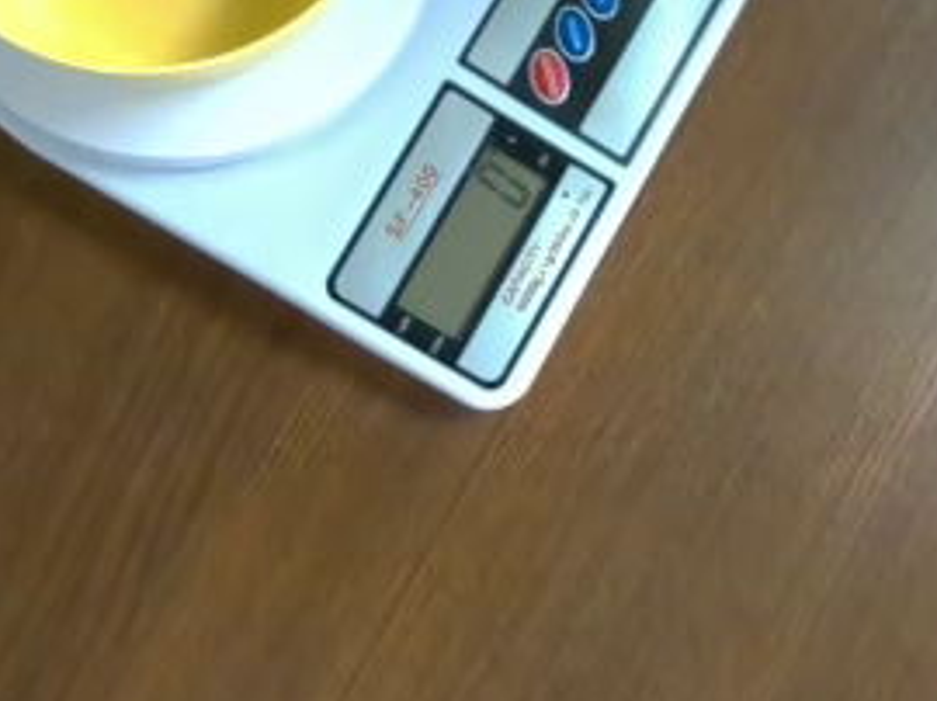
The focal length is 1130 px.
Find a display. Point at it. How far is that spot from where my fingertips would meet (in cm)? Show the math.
Where the fingertips would meet: pixel (428, 689), depth ≈ 9.5 cm
Display: pixel (494, 206), depth ≈ 31.2 cm
Forward = object depth - fingertip depth = 31.2 - 9.5 = 21.7 cm
Right of the fingertips ≈ 1.6 cm
Down from the fingertips ≈ -5.7 cm
Distance = √(forward² + right² + down²) = √(21.7² + 1.6² + (-5.7)²) = 22.5 cm
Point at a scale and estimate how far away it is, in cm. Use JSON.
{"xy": [404, 171], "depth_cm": 30.9}
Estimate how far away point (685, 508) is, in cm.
32.2
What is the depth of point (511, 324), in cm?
31.1
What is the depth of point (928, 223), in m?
0.335
